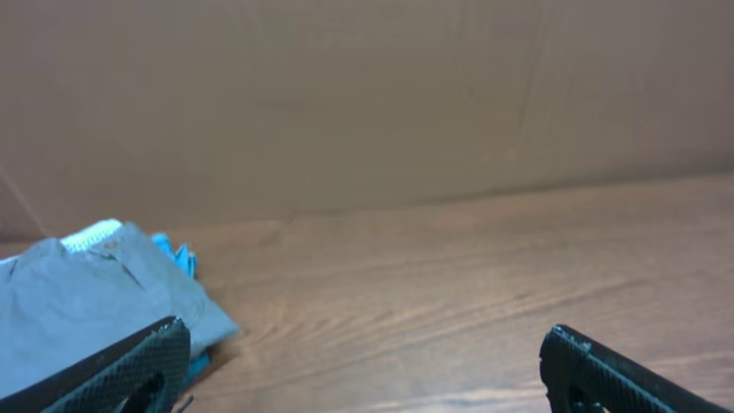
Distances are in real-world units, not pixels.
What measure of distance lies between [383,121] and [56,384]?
1.839ft

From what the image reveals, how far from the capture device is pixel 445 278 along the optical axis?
52.6 centimetres

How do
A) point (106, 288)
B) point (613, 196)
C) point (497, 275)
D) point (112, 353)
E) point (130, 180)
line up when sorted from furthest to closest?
1. point (613, 196)
2. point (130, 180)
3. point (497, 275)
4. point (106, 288)
5. point (112, 353)

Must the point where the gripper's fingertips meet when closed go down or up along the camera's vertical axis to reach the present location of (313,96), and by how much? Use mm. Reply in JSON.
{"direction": "up", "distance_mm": 196}

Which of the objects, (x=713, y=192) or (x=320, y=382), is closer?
(x=320, y=382)

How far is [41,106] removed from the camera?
1.649 feet

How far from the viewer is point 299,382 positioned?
0.40 m

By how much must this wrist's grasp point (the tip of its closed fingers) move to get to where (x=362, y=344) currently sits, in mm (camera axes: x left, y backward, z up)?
(5, -340, -127)

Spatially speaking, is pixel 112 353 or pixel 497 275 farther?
pixel 497 275

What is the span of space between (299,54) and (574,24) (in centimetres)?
40.5

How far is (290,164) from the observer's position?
612mm

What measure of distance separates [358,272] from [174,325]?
0.46 metres

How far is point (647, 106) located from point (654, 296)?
0.36 m

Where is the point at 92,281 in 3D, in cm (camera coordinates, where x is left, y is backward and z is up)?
(29.4, -39.3, -7.9)

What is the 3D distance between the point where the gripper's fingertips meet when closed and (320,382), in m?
0.34

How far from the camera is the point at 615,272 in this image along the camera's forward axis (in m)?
0.53

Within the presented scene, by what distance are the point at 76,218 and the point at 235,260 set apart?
0.30 metres

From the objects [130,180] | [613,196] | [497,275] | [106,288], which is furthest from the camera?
[613,196]

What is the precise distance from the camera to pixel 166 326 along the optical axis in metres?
0.09

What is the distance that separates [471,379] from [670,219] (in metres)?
0.50

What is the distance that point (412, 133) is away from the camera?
0.61m

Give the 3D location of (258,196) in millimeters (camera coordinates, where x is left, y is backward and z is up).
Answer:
(188, -640, 19)

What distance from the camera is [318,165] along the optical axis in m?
0.62

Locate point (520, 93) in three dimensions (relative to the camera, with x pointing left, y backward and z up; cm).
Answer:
(-24.5, -60.0, 18.4)

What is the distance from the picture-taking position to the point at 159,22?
18.16 inches

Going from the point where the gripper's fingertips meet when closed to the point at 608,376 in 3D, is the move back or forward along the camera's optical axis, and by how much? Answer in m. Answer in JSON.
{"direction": "back", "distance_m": 0.025}

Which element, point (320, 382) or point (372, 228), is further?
point (372, 228)
